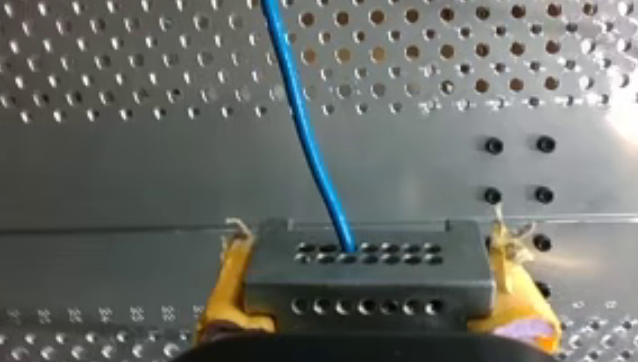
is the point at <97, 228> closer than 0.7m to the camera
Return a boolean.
True
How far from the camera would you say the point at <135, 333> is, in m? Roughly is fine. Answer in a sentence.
Looking through the camera, the point at <135, 333> is about 0.44m away.
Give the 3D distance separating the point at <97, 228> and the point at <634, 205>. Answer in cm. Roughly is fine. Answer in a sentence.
The 3D distance between the point at <97, 228> and the point at <634, 205> comes to 33cm.
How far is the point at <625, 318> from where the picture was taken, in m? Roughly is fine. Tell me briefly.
From the lens, the point at <625, 318> is about 0.41m away.
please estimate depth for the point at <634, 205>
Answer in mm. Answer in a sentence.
In camera coordinates, the point at <634, 205> has a depth of 393mm.
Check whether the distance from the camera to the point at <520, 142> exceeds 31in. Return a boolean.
False
